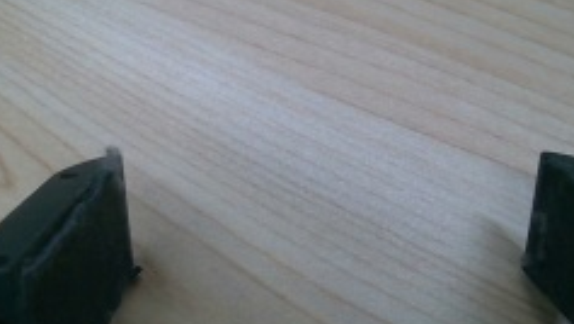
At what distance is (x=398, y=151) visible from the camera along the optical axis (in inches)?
4.85

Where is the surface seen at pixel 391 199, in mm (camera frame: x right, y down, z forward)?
(23, 8, 118)

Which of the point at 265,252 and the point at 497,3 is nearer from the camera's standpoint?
the point at 265,252

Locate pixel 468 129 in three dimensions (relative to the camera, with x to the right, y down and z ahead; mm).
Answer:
(44, -8, 126)

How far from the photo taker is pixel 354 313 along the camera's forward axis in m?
0.107

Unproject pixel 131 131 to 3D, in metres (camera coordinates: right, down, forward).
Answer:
(-0.037, -0.007, 0.124)

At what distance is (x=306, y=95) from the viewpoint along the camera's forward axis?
0.425ft

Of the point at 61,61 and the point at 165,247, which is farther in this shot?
the point at 61,61

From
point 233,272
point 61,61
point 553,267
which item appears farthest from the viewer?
point 61,61

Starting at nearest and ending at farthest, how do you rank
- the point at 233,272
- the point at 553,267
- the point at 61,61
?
the point at 553,267 → the point at 233,272 → the point at 61,61

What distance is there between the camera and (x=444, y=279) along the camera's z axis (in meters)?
0.110

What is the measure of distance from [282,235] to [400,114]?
0.138 ft

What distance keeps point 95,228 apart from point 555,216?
0.072 m

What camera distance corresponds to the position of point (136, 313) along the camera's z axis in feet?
0.349

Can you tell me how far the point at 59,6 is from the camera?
14.1cm

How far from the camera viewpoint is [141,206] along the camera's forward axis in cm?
11.6

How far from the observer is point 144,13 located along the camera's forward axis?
0.141 m

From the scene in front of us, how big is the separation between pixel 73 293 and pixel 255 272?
0.147 feet

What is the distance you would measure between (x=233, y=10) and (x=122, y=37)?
1.19 inches

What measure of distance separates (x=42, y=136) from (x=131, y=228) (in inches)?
1.30

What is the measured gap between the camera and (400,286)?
0.109m

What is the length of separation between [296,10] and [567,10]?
7.5 centimetres
